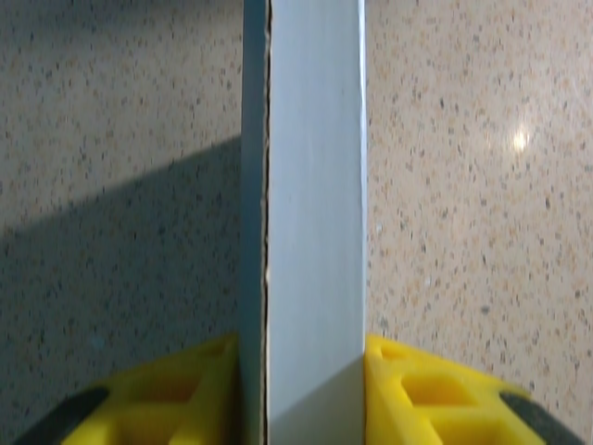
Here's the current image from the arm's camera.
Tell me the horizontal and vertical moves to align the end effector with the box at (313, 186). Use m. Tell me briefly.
Just 0.002 m right and 0.046 m up.
